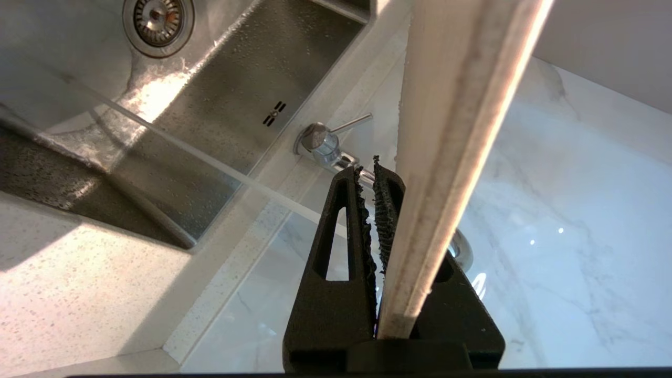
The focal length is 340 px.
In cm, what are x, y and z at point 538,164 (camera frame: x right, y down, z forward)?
(36.6, -4.6, 60.5)

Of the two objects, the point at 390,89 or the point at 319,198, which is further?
the point at 390,89

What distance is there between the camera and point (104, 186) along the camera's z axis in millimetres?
514

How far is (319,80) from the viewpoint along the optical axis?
0.577m

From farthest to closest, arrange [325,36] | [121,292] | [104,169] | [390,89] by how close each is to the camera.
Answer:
[390,89]
[325,36]
[104,169]
[121,292]

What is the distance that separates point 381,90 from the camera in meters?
0.676

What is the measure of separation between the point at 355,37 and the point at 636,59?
48.4cm

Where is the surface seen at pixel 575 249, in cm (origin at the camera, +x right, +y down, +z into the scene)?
(39.2, 9.7, 54.7)

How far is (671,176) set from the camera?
56.8 cm

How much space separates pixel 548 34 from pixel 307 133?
50.1 cm

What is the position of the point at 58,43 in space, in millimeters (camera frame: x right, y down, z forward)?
(-327, -173, 397)

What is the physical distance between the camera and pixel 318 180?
613 millimetres

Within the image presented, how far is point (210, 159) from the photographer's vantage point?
395mm

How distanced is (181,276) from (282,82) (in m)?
0.349

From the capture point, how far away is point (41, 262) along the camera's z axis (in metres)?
0.281

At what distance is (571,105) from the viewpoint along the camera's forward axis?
63.8 centimetres

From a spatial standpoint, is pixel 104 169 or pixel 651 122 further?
pixel 651 122

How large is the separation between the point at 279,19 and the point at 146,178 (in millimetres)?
363

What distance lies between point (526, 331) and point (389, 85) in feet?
1.617

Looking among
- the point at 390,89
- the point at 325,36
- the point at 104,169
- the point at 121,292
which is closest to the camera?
the point at 121,292

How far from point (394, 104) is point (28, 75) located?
54.2cm

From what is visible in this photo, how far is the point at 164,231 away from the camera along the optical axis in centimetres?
48.6

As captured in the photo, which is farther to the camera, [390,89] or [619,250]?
[390,89]
